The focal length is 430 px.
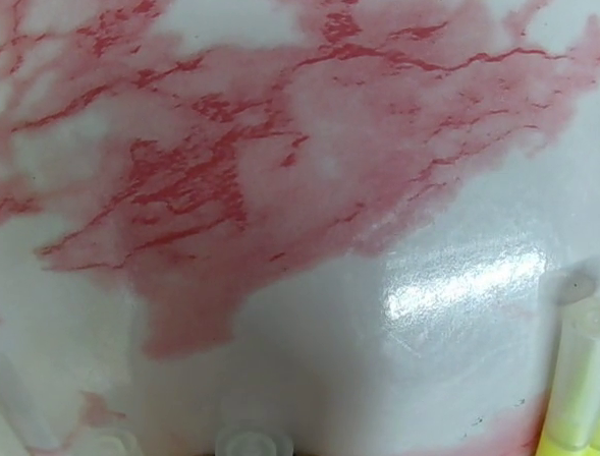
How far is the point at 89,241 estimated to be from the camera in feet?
0.211

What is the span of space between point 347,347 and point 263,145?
0.038 meters

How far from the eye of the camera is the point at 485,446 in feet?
0.299

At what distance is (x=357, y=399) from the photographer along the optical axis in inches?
3.15

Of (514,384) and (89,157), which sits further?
(514,384)

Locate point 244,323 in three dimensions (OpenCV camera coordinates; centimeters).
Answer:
(-0.9, 1.6, 7.2)

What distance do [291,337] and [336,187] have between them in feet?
0.089

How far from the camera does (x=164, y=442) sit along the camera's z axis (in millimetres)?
81

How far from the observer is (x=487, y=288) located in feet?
0.241

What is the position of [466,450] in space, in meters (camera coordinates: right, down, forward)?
(0.043, 0.054, 0.090)

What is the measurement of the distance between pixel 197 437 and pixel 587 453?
105 millimetres

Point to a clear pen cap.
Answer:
(254, 451)

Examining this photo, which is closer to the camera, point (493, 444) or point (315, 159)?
point (315, 159)

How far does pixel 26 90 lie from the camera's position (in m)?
0.054

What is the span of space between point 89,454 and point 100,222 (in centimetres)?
5.8

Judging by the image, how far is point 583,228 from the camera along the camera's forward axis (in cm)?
7.1

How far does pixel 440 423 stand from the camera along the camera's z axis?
8.5 cm
